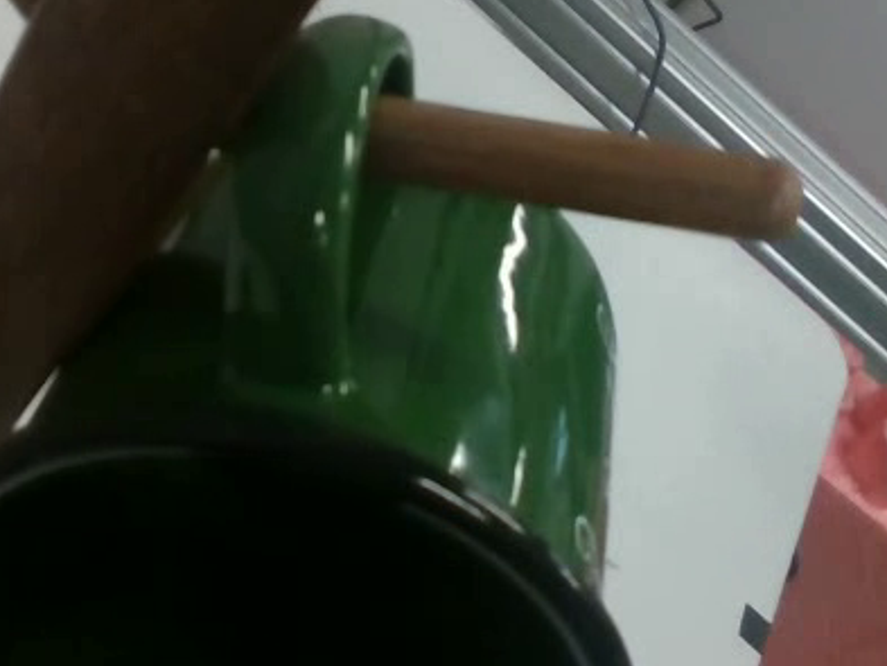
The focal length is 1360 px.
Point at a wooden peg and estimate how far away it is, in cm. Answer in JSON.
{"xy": [585, 165], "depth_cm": 15.0}
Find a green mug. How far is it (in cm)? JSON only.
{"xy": [481, 314], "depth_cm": 16.9}
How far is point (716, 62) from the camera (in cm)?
90.3
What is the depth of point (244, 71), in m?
0.147
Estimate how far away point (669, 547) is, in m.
0.570
